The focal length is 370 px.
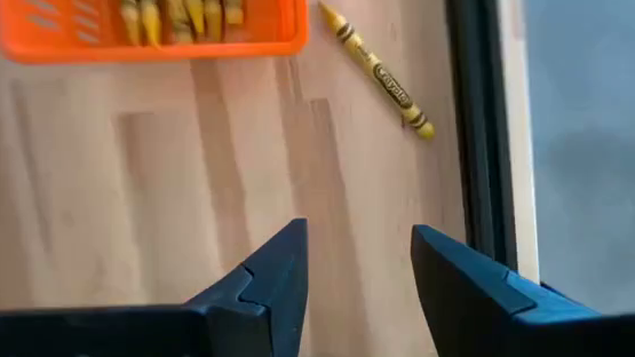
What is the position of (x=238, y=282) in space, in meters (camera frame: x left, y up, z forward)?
(0.014, -0.019, 0.069)

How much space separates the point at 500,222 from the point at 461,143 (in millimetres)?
50

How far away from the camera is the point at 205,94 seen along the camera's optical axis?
7.85 inches

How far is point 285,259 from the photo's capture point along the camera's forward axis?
80mm

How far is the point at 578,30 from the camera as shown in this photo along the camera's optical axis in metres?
1.06

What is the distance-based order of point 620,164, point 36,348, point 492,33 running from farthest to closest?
point 620,164 > point 492,33 > point 36,348

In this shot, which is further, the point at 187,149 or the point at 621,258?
the point at 621,258

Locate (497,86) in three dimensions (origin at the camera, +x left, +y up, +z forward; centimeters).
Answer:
(-9.7, 5.0, 19.5)

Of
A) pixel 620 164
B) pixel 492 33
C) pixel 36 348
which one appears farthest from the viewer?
pixel 620 164

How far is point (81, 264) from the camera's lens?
0.675 feet

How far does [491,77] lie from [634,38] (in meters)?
1.29

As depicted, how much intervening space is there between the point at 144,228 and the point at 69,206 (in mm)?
40

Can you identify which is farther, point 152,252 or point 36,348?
point 152,252

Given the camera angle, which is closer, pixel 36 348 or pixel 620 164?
pixel 36 348

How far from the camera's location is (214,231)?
0.681 ft

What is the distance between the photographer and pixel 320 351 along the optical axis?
218 millimetres

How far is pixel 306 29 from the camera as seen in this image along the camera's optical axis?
0.14 m

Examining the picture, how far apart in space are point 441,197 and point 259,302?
0.561 ft

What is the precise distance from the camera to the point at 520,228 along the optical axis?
0.675 ft

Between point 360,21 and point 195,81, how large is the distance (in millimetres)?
95

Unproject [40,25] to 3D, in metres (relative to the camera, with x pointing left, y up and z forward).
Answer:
(0.111, 0.061, 0.152)

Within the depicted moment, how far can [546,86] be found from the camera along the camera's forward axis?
1073mm
